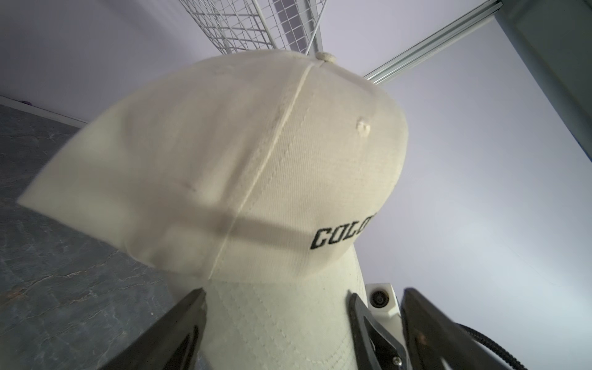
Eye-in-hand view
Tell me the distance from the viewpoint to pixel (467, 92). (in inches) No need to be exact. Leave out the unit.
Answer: 24
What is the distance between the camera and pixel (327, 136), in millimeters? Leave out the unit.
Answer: 93
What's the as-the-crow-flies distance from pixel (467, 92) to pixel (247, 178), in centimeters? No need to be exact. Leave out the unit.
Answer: 77
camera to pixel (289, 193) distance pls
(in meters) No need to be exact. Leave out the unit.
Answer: 0.09
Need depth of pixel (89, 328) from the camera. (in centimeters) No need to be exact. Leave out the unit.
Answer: 22
